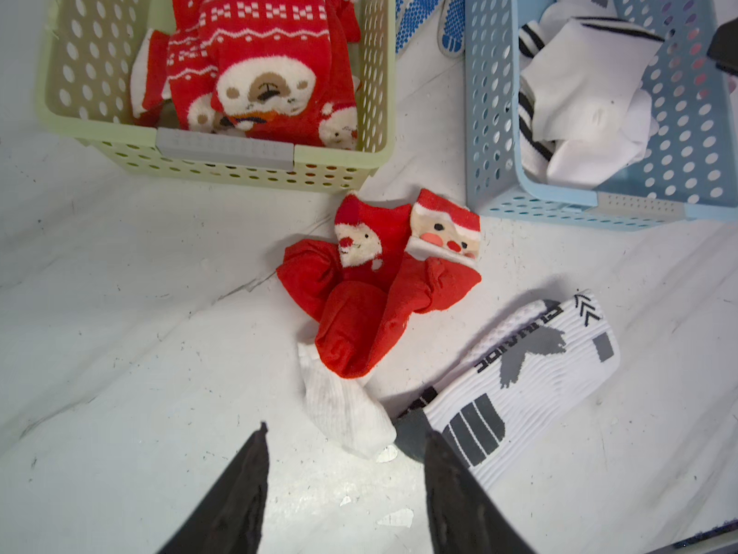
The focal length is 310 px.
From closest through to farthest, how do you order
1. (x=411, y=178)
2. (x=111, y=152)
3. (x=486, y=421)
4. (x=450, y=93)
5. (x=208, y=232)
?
(x=111, y=152), (x=208, y=232), (x=486, y=421), (x=411, y=178), (x=450, y=93)

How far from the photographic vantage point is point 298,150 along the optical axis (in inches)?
7.49

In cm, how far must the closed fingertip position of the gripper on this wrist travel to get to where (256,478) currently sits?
3.2

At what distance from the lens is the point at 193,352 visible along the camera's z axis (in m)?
0.235

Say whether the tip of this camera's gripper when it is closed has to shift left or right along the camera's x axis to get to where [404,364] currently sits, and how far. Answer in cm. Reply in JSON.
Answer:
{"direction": "right", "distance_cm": 3.5}

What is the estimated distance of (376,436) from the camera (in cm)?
22.5

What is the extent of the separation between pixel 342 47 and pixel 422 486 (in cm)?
33.3

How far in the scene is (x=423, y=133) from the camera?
0.309 meters

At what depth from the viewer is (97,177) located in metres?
0.234

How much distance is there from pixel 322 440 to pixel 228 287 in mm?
138

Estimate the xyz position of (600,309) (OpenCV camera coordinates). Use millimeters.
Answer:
(202, 27, 287)

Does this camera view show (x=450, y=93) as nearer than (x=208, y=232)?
No

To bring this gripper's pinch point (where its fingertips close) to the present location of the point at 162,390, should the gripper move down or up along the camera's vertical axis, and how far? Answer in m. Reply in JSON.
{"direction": "down", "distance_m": 0.031}

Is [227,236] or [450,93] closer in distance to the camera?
[227,236]

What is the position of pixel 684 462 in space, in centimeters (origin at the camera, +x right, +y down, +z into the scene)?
(30.7, 16.9, 32.6)

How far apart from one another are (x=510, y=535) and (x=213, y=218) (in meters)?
0.262

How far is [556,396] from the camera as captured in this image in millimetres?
287

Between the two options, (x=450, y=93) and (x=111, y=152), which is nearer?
(x=111, y=152)

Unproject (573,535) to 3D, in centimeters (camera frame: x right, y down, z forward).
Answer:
(17.9, 21.3, 28.8)

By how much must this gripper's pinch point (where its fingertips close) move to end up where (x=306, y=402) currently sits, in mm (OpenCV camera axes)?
(-45, 43, 148)

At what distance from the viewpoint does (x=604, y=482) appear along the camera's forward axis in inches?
11.89

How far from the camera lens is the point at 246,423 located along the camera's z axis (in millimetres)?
238

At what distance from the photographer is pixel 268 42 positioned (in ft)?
0.618

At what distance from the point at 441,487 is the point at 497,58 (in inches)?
11.87

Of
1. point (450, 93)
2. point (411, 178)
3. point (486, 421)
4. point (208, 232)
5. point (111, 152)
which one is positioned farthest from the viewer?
point (450, 93)
